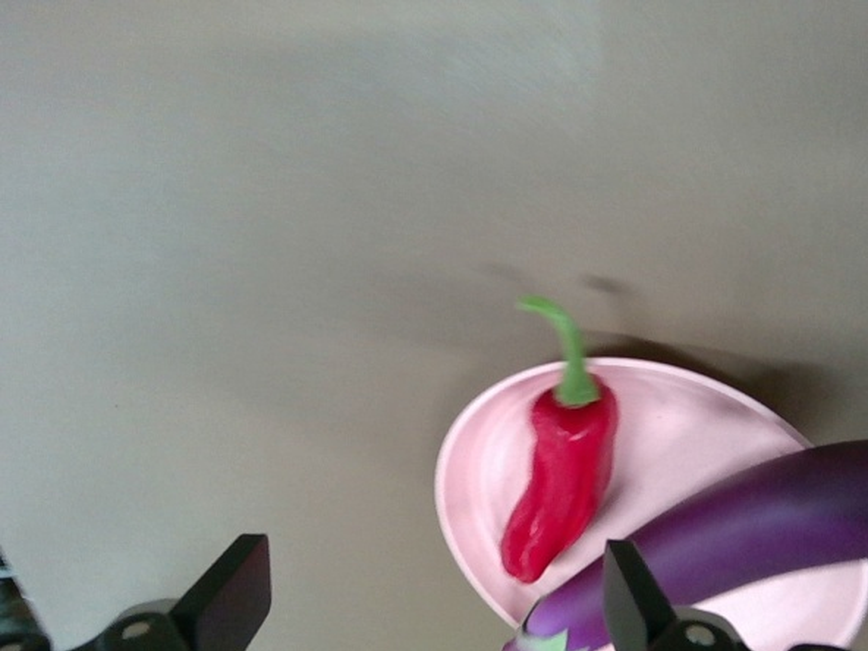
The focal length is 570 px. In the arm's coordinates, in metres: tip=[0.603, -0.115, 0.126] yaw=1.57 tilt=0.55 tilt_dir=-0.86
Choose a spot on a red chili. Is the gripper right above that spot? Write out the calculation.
Red chili: at (565, 469)
Spot straight below the gripper: (540, 421)
Offset right in the image: about 0.012 m
Offset up in the image: about -0.021 m
Image right, in the arm's axes = (cos(yaw), sin(yaw)) = (cos(1.57), sin(1.57)) = (0.001, 1.000)
Image up, in the arm's axes = (-sin(yaw), cos(yaw)) = (-1.000, 0.001)
Move = offset right * image right + offset up * image up = 0.012 * (0.001, 1.000) + (-0.021) * (-1.000, 0.001) = (0.021, 0.012) m
Goal = tip + move = (0.603, -0.115) + (0.021, 0.012) = (0.624, -0.103) m
Distance to move = sqrt(0.021^2 + 0.012^2) = 0.024 m
Lined up (within 0.02 m)? 0.024 >= 0.02, so no
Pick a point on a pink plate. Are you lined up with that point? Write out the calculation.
Pink plate: at (704, 425)
Spot straight below the gripper: (540, 421)
Offset right in the image: about 0.064 m
Offset up in the image: about -0.007 m
Image right, in the arm's axes = (cos(yaw), sin(yaw)) = (cos(1.57), sin(1.57)) = (0.001, 1.000)
Image up, in the arm's axes = (-sin(yaw), cos(yaw)) = (-1.000, 0.001)
Move = offset right * image right + offset up * image up = 0.064 * (0.001, 1.000) + (-0.007) * (-1.000, 0.001) = (0.007, 0.064) m
Goal = tip + move = (0.603, -0.115) + (0.007, 0.064) = (0.610, -0.051) m
Distance to move = sqrt(0.007^2 + 0.064^2) = 0.064 m
Lined up (within 0.02 m)? 0.064 >= 0.02, so no
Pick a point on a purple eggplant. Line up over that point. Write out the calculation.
Purple eggplant: at (763, 534)
Spot straight below the gripper: (540, 421)
Offset right in the image: about 0.089 m
Offset up in the image: about -0.016 m
Image right, in the arm's axes = (cos(yaw), sin(yaw)) = (cos(1.57), sin(1.57)) = (0.001, 1.000)
Image up, in the arm's axes = (-sin(yaw), cos(yaw)) = (-1.000, 0.001)
Move = offset right * image right + offset up * image up = 0.089 * (0.001, 1.000) + (-0.016) * (-1.000, 0.001) = (0.016, 0.089) m
Goal = tip + move = (0.603, -0.115) + (0.016, 0.089) = (0.619, -0.026) m
Distance to move = sqrt(0.016^2 + 0.089^2) = 0.090 m
Lined up before the move (within 0.02 m)? 0.090 >= 0.02, so no
